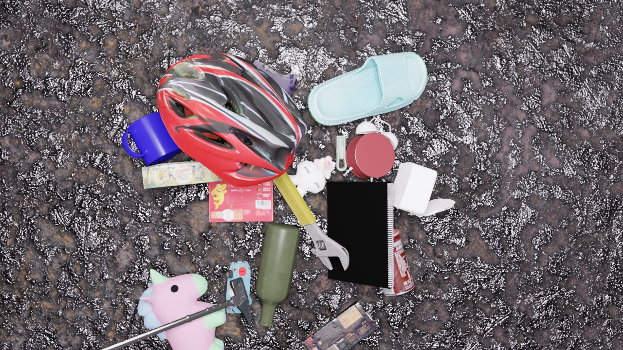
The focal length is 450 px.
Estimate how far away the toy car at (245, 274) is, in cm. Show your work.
Endpoints: (239, 260), (238, 313)
True span ≈ 10.9 cm
Span in the image = √((239 - 238)² + (313 - 260)²) = 53 px
Depth = focal length × true span / span in the image = 450 × 10.9 / 53 = 92.5 cm
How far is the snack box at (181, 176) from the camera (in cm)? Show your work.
Endpoints: (143, 187), (221, 179)
True span ≈ 15.2 cm
Span in the image = √((221 - 143)² + (187 - 179)²) = 78 px
Depth = focal length × true span / span in the image = 450 × 15.2 / 78 = 87.7 cm
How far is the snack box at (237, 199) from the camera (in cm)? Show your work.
Endpoints: (209, 201), (273, 201)
True span ≈ 13.5 cm
Span in the image = 273 - 209 = 64 px
Depth = focal length × true span / span in the image = 450 × 13.5 / 64 = 94.9 cm
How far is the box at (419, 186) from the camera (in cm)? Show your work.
Endpoints: (392, 201), (454, 201)
True span ≈ 12.7 cm
Span in the image = 454 - 392 = 62 px
Depth = focal length × true span / span in the image = 450 × 12.7 / 62 = 92.2 cm
